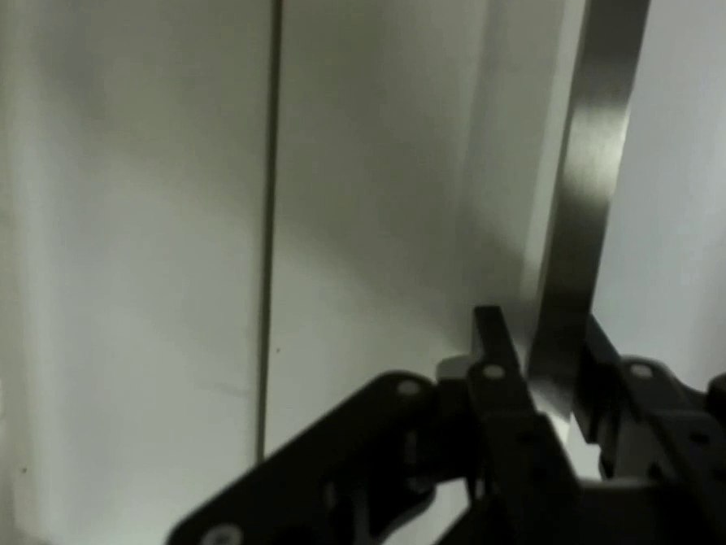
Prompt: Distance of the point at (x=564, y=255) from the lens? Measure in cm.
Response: The camera is 12.9 cm from the point at (x=564, y=255).

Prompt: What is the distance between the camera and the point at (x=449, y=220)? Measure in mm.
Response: It's roughly 166 mm from the lens.

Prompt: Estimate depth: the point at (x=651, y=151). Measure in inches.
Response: The depth is 6.0 in.

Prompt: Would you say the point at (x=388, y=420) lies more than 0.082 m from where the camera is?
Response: Yes.

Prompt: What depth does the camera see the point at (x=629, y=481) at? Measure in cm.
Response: 9.3 cm from the camera.

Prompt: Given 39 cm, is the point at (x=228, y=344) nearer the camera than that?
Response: Yes.

